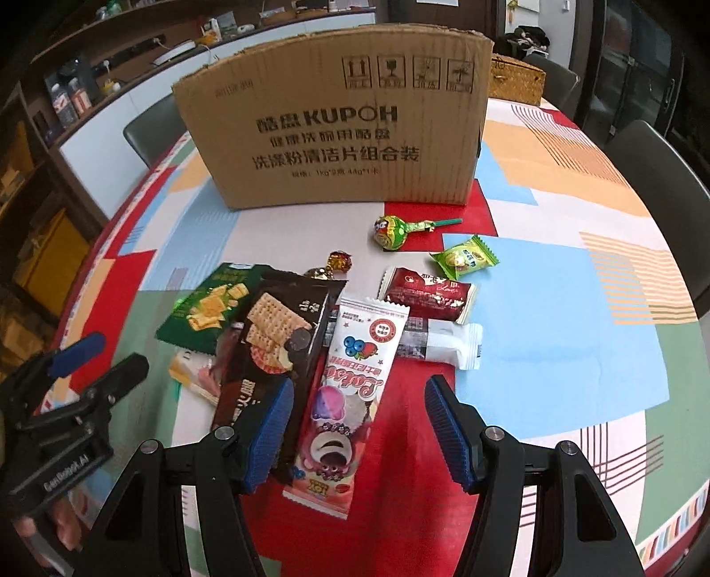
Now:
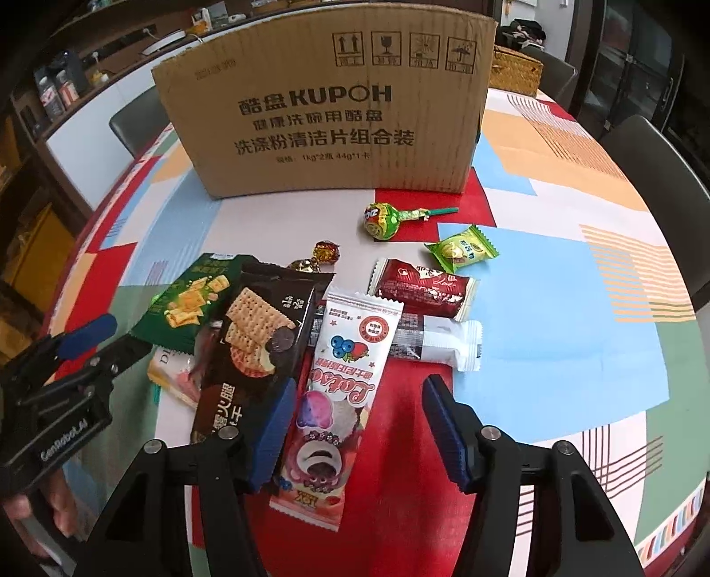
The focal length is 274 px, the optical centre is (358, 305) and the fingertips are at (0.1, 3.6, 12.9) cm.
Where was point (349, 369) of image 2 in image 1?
[360, 367]
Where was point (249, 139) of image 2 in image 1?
[266, 155]
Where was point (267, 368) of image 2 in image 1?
[286, 365]
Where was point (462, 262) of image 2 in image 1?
[464, 269]
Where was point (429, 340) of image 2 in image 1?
[433, 341]
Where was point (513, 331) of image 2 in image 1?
[512, 333]
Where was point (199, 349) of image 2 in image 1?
[221, 349]
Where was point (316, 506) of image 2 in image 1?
[327, 494]
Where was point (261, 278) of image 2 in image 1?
[280, 285]
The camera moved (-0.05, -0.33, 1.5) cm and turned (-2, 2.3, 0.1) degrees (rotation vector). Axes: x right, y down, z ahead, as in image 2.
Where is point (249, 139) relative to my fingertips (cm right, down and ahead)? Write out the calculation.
Match in image 1: (266, 155)
Lens distortion: too large to triangulate
Depth by eye ~ 16.5 cm
Right of the camera ~ -8.2 cm
Down from the camera ~ -12.4 cm
Offset = (right, down, depth) - fingertips = (-8.2, -12.4, 16.5) - (0.1, 3.6, 12.9) = (-8.3, -16.0, 3.6) cm
Between the fingers? no
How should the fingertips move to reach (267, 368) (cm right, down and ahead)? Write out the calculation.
Match in image 1: (286, 365)
Lens distortion: too large to triangulate
Depth by eye ~ 12.7 cm
Right of the camera ~ -4.5 cm
Down from the camera ~ 3.1 cm
Offset = (right, down, depth) - fingertips = (-4.5, 3.1, 12.7) - (0.1, 3.6, 12.9) = (-4.6, -0.5, -0.2) cm
Between the fingers? maybe
